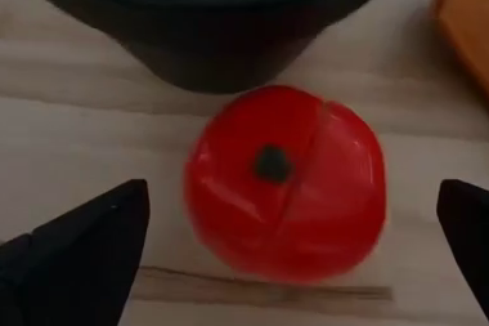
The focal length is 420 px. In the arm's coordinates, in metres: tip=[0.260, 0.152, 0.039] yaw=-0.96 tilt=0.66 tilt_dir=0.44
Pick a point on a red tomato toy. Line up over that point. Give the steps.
Red tomato toy: pixel (285, 183)
Going straight down, the gripper lands at: (295, 203)
Error right in the picture ≈ -0.004 m
Error up in the picture ≈ 0.004 m
Picture right, in the arm's axes = (cos(yaw), sin(yaw)) = (cos(-0.96), sin(-0.96)) = (0.574, -0.819)
Picture up, in the arm's axes = (-sin(yaw), cos(yaw)) = (0.819, 0.574)
Move = error right × picture right + error up × picture up = -0.004 × (0.574, -0.819) + 0.004 × (0.819, 0.574) = (0.001, 0.006) m
Goal = tip + move = (0.260, 0.152) + (0.001, 0.006) = (0.261, 0.158) m
Distance to move = √(0.001² + 0.006²) = 0.006 m
Lined up already (within 0.02 m)? 0.006 < 0.02, so yes
